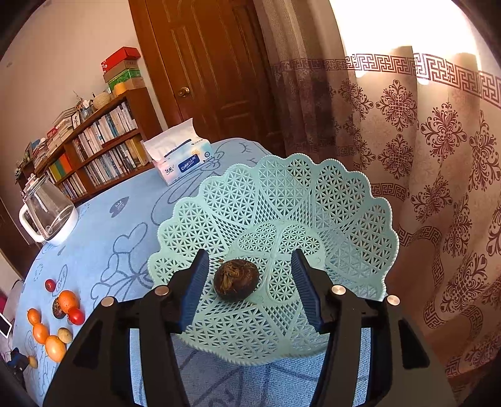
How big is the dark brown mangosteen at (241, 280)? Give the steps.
Actual size ≈ 4.1 cm
Endpoints: (213, 282), (259, 279)
Size in pixels = √((259 - 213)² + (282 - 279)²) = 46 px
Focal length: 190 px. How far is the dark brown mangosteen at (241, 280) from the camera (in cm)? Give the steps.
Depth = focal length · actual size / size in pixels = 190 · 4.1 / 46 = 16.9 cm
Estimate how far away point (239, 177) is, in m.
0.25
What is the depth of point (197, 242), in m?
0.21
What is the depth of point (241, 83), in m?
1.07
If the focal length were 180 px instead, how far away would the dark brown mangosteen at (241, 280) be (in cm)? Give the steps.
Depth = focal length · actual size / size in pixels = 180 · 4.1 / 46 = 16.0 cm
